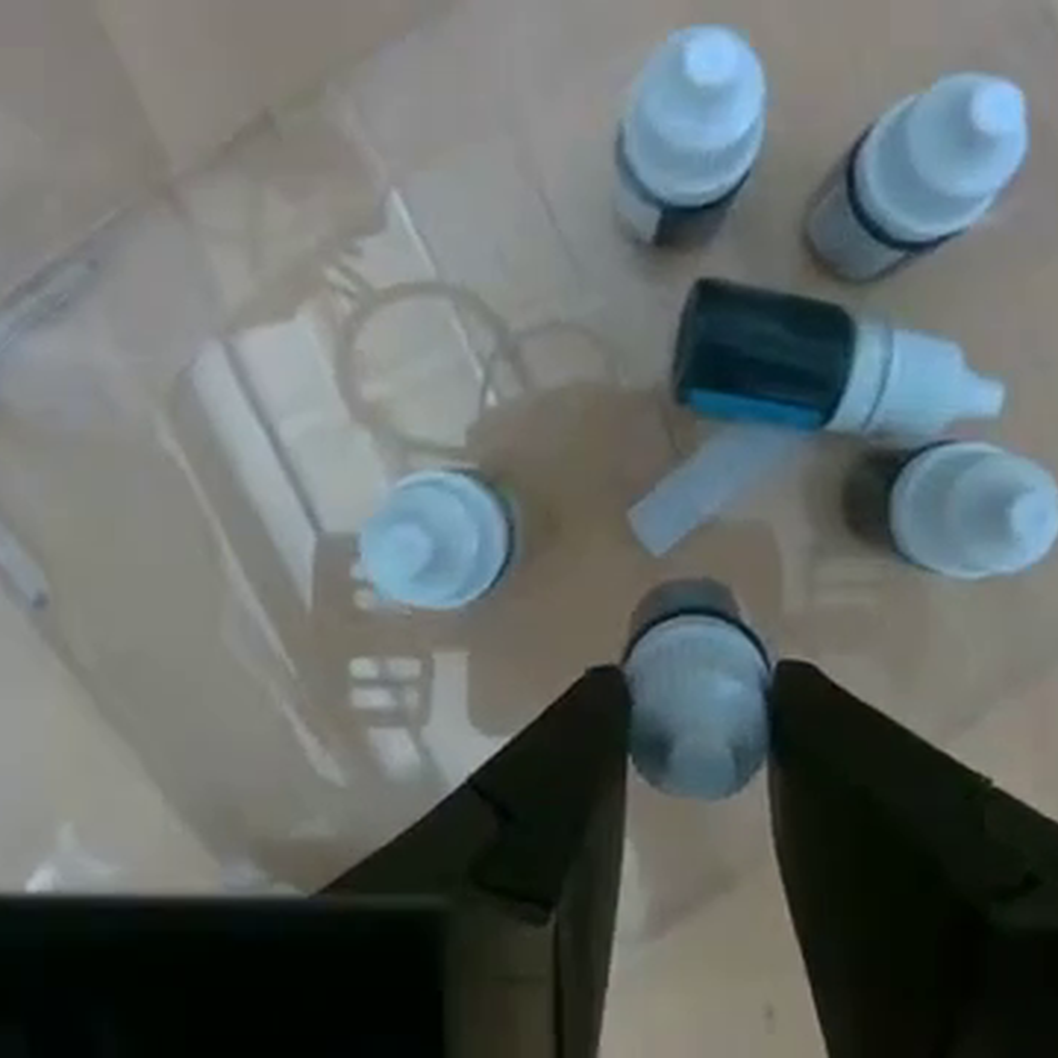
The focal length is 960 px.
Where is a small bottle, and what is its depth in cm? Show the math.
Position in the image: (695, 706)
Edge pixels: (630, 690), (768, 690)
Span in the image = 768 - 630 = 138 px
Real span: about 1.4 cm
Distance from the camera = focal length * real span / span in the image = 960 * 1.4 / 138 = 9.7 cm
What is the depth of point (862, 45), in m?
0.168
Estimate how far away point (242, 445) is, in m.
0.164
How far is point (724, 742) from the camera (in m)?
0.094
